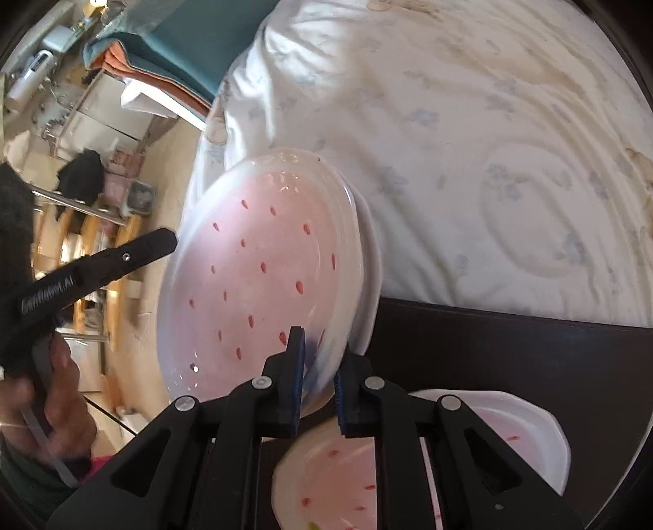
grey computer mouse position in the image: Not found.
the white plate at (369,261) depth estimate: 115 millimeters.
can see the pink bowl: 1.
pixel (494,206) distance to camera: 132 millimeters.
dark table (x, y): (510,346)
